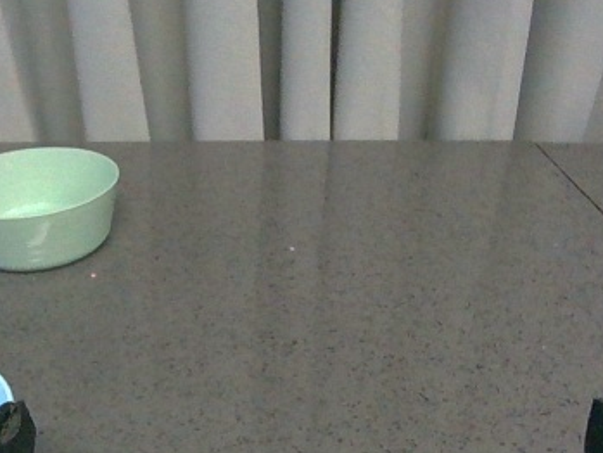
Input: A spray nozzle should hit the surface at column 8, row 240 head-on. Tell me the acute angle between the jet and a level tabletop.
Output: Around 14 degrees.
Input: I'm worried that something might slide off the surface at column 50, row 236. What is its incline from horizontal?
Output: Around 75 degrees.
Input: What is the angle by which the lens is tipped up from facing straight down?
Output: Around 63 degrees.
